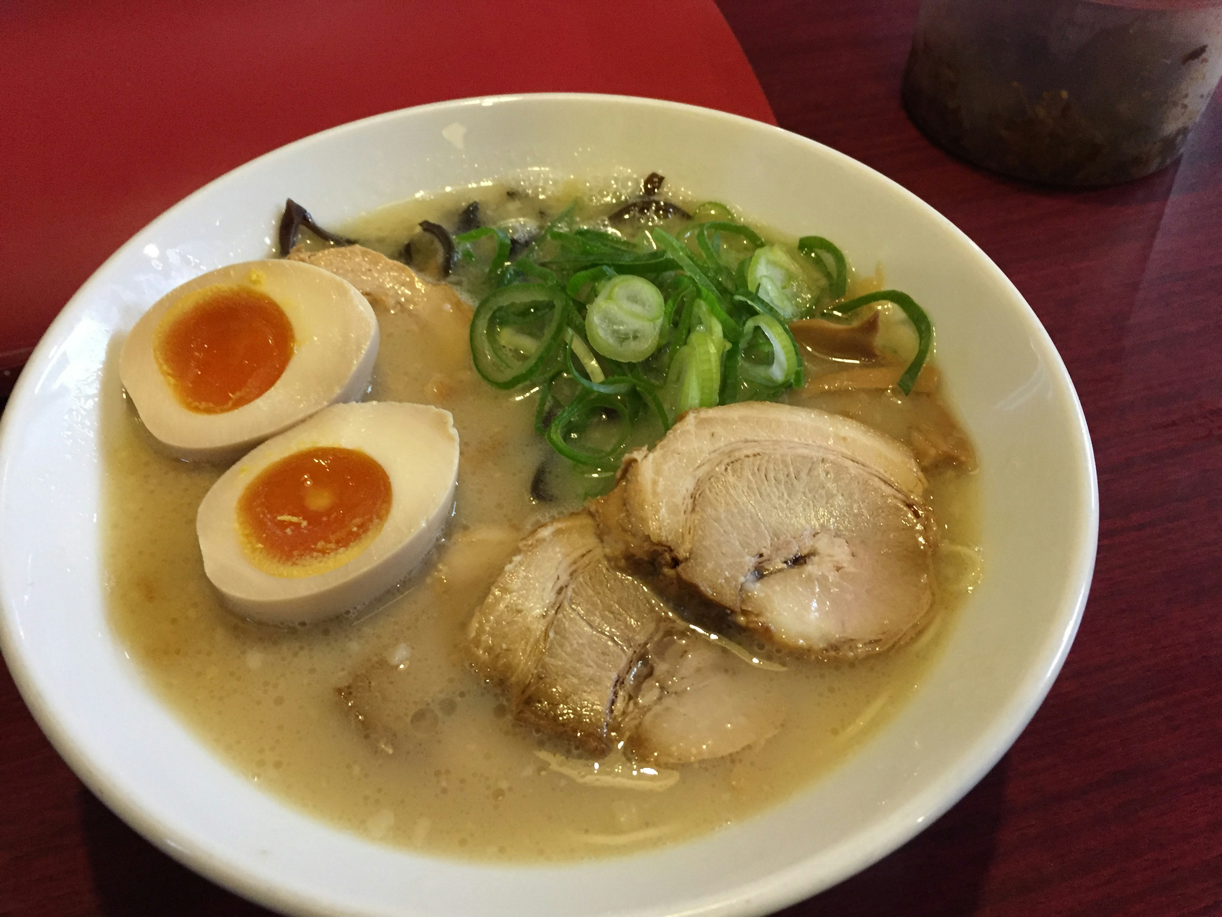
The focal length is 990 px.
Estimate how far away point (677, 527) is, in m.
0.17
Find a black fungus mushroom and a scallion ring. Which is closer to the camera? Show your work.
Black fungus mushroom: at (650, 204), depth ≈ 24.7 cm
Scallion ring: at (521, 318), depth ≈ 22.1 cm
Depths: 22.1 < 24.7
Closer: scallion ring
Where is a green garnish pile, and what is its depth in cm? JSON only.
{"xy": [651, 324], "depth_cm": 20.7}
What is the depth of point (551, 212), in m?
0.25
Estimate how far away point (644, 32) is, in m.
0.31
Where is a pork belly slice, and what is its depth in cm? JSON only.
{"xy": [781, 525], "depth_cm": 18.0}
